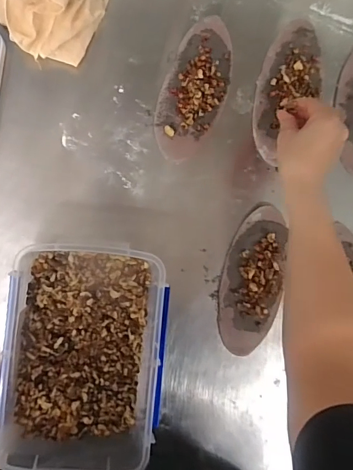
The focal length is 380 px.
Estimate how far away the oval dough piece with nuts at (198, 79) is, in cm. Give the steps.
Edges: (223, 23), (166, 157)
Real span ~ 19.7 cm
Span in pixels = sqrt((223 - 166)**2 + (157 - 23)**2) = 146 px
Distance from the camera = focal length * real span / span in pixels = 380 * 19.7 / 146 = 51.3 cm
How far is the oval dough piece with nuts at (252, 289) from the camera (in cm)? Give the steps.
Edges: (258, 204), (243, 356)
Real span ~ 20.8 cm
Span in pixels = sqrt((258 - 243)**2 + (356 - 204)**2) = 153 px
Distance from the camera = focal length * real span / span in pixels = 380 * 20.8 / 153 = 51.7 cm
